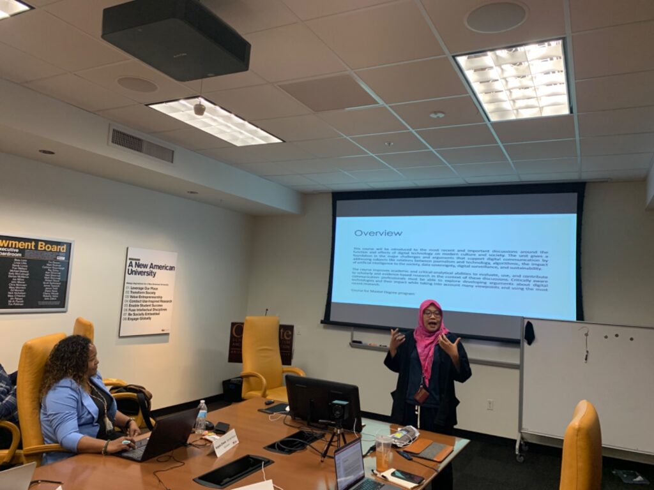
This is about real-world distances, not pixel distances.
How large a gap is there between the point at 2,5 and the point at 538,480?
497 centimetres

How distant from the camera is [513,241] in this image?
507 cm

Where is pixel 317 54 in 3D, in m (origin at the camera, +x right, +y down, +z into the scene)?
(-0.05, -1.07, 2.58)

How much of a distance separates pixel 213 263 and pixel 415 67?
4.12 meters

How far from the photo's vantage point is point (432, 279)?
5.47 meters

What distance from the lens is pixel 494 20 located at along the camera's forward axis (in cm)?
218

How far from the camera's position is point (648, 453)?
409 cm

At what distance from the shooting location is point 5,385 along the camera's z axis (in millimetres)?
3020

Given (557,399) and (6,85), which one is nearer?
(6,85)

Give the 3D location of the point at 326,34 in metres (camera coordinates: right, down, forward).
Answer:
(0.00, -1.08, 2.38)

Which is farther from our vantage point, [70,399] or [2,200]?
[2,200]

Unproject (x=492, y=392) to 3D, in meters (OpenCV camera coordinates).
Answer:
(1.80, 1.61, 5.03)

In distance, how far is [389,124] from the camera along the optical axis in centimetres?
357

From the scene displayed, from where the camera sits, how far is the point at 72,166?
4.15 m

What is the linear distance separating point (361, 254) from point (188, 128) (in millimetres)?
2798

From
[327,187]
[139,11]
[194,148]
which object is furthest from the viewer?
[327,187]

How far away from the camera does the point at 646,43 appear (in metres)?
2.27

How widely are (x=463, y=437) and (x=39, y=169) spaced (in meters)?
4.97

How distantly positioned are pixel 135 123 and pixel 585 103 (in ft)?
11.1

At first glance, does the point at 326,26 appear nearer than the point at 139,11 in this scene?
No

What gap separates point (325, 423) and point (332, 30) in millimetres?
2143

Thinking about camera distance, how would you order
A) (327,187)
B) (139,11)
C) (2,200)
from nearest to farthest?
(139,11)
(2,200)
(327,187)

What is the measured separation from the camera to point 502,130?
3.58 meters
